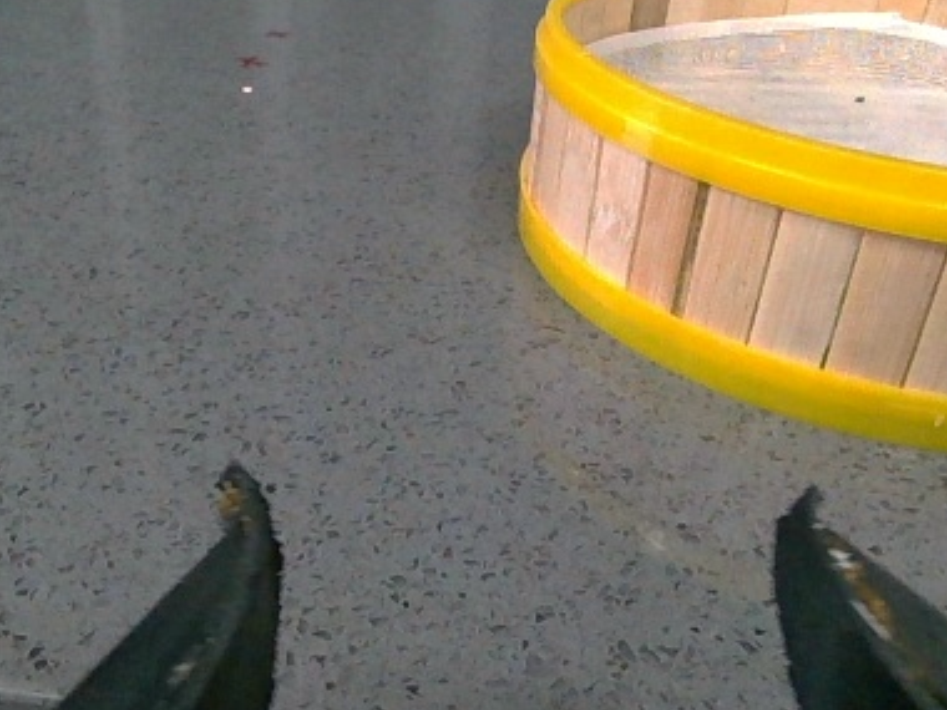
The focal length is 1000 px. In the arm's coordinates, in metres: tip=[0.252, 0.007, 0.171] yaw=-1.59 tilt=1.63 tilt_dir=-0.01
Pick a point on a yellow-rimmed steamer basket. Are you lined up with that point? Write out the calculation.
Yellow-rimmed steamer basket: at (863, 290)
Spot straight below the gripper: below the image
Gap right in the image ≈ 0.089 m
Gap up in the image ≈ 0.120 m
Image right, in the arm's axes = (cos(yaw), sin(yaw)) = (cos(-1.59), sin(-1.59)) = (-0.019, -1.000)
Image up, in the arm's axes = (-sin(yaw), cos(yaw)) = (1.000, -0.019)
Move = gap right * image right + gap up * image up = 0.089 * (-0.019, -1.000) + 0.120 * (1.000, -0.019) = (0.118, -0.091) m
New position = tip + move = (0.252, 0.007) + (0.118, -0.091) = (0.370, -0.084) m
Distance to move = sqrt(0.118^2 + (-0.091)^2) = 0.149 m
Lined up (within 0.02 m)? 0.149 >= 0.02, so no
